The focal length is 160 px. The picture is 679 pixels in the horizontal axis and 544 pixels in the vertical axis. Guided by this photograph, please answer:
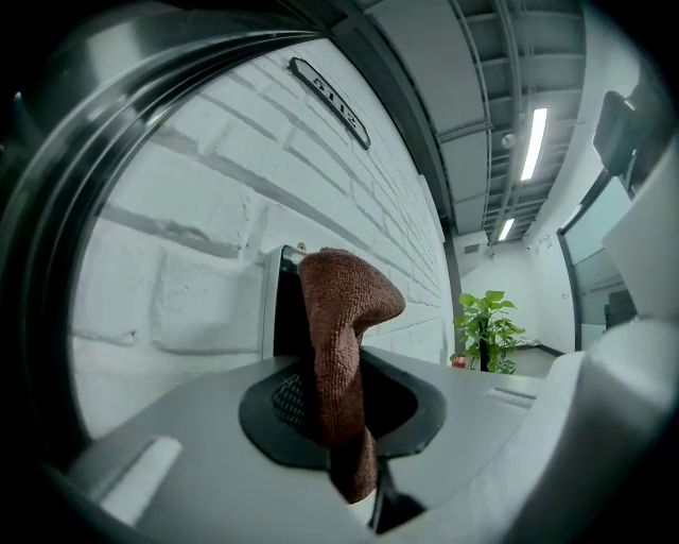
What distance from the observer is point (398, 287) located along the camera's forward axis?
337 mm

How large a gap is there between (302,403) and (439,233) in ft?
9.343

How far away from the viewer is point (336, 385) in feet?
0.230

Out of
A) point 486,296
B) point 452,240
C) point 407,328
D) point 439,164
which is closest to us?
point 407,328

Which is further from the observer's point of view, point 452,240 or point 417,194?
point 452,240

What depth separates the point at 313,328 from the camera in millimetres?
85

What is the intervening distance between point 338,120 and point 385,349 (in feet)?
1.468

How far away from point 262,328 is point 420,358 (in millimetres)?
513

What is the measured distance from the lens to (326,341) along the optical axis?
7.7 cm

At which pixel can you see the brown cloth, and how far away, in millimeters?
[337,361], 74 millimeters

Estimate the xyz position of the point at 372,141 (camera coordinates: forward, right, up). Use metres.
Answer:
(0.415, 0.102, 0.398)

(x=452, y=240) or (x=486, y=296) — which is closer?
(x=486, y=296)

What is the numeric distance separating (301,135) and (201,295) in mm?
210

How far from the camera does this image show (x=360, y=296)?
0.285 ft

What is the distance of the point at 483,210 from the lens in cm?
220.6

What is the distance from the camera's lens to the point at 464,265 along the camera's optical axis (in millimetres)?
3089

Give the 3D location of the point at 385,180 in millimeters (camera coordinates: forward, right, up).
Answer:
(413, 130, 257)

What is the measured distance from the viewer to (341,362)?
0.241 ft

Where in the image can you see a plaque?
[331,100]
